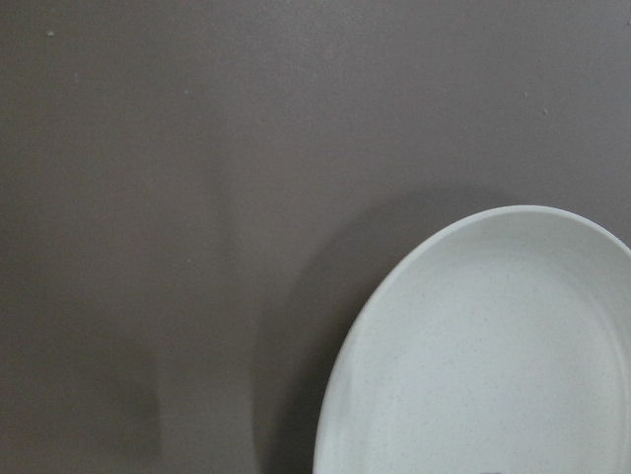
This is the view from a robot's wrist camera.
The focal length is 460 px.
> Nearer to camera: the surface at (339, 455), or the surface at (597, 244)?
The surface at (339, 455).
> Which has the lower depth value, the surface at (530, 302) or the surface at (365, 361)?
The surface at (365, 361).
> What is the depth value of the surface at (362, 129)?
7.9 inches.
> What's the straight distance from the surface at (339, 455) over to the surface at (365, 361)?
1.4 inches.
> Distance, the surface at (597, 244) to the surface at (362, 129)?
4.9 inches.
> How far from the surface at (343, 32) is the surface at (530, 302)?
6.0 inches.
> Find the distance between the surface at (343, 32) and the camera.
7.9 inches.
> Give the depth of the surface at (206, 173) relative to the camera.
7.0 inches.
